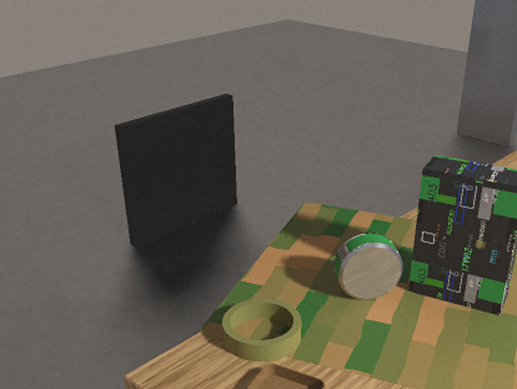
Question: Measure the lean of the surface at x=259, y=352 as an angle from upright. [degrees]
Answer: 0 degrees.

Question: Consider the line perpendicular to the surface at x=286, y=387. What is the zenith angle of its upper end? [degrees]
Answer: 1 degree.

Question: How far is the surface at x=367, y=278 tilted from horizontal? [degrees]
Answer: 90 degrees.

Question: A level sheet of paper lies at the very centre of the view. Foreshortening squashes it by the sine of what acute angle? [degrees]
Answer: 25 degrees.

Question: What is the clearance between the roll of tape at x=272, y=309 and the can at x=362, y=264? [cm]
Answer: 7.5 centimetres.

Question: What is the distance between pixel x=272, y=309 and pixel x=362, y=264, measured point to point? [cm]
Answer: 12.7 centimetres.

